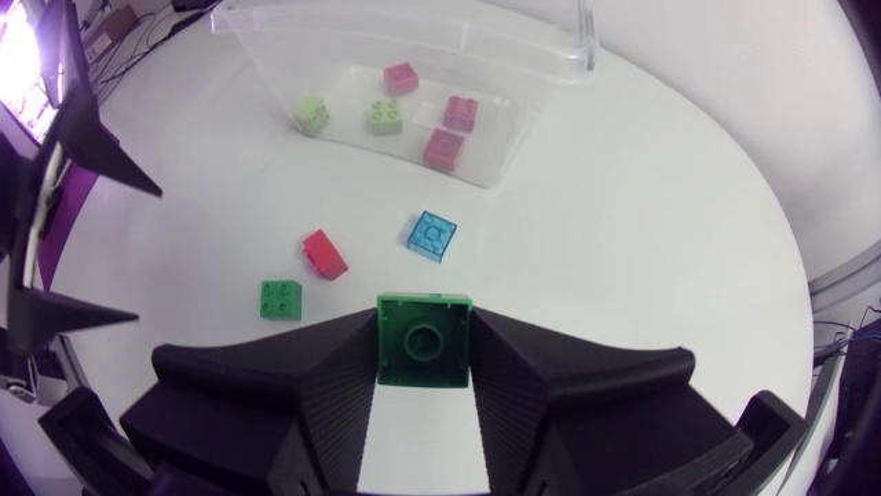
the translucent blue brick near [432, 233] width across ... 1.2 inches.
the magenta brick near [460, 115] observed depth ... 8.3 inches.
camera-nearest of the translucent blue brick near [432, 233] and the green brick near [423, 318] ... The green brick.
